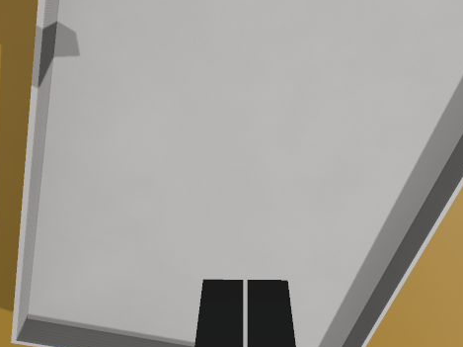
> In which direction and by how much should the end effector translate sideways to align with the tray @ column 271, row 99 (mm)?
12 millimetres right
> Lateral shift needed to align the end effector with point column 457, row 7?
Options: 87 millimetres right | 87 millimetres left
87 millimetres right
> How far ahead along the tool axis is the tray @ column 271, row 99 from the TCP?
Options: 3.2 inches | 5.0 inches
3.2 inches
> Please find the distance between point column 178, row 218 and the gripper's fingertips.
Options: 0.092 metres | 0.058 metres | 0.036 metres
0.092 metres
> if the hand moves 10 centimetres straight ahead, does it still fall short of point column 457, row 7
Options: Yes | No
No
